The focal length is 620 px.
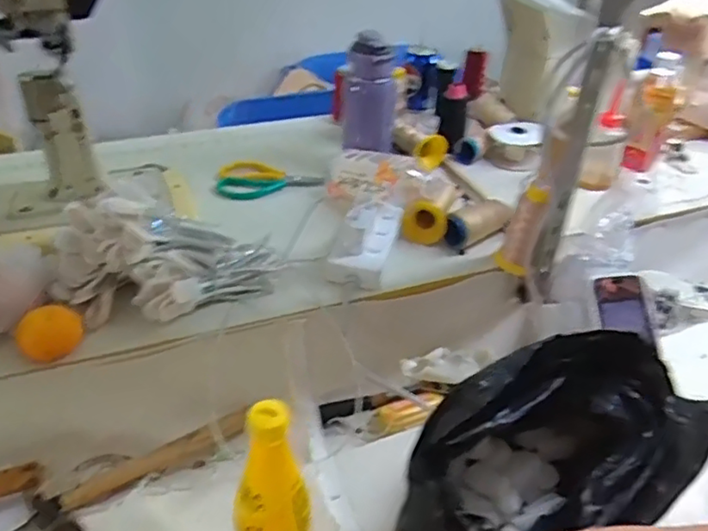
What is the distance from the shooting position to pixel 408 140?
1061mm

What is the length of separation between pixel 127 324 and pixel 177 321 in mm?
54

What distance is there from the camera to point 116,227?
67.8 cm

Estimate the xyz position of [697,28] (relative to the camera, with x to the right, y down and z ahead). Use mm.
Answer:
(690, -476, 1243)

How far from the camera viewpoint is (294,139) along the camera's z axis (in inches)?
43.79

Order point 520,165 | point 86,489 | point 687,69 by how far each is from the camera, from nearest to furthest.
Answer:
point 86,489 → point 520,165 → point 687,69

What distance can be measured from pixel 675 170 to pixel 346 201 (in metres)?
0.589

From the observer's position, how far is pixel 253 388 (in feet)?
2.435

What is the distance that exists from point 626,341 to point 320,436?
348 millimetres

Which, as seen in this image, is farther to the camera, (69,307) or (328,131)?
(328,131)

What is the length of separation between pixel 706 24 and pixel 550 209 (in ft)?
2.530

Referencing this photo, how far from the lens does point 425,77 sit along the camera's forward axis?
1.173m

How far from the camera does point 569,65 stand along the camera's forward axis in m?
0.797

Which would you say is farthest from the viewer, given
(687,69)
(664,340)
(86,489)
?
(687,69)

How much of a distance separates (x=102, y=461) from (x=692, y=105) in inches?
45.18

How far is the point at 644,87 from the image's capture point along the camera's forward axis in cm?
95.9

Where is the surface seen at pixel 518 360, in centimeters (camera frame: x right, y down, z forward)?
(15.0, 8.7, 56.4)

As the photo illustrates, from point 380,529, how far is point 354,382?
0.184 meters

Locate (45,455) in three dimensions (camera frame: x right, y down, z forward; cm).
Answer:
(-34.6, 21.3, 69.2)

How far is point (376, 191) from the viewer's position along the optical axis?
886 millimetres

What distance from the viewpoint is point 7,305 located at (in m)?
0.659

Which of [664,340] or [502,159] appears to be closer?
[664,340]
